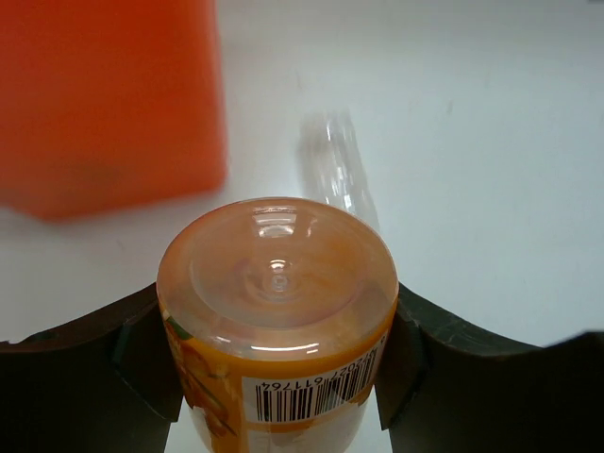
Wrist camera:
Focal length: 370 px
As far as I can tell, the spot at [585, 79] is 54.6 centimeters from the camera.
The distance between the lens and the spot at [226, 418] is 10.7 centimeters.
Comparing the spot at [453, 46] with the orange bin wall at [104, 93], the nearer to the camera is the orange bin wall at [104, 93].
Comparing how far the spot at [277, 310] and the spot at [130, 105] are from the camera, the nearer is the spot at [277, 310].
The distance separating the orange bin wall at [104, 93] and the spot at [226, 418] is roughly 19.2 centimeters.
The camera is separated from the spot at [274, 349] by 9.4 centimeters.
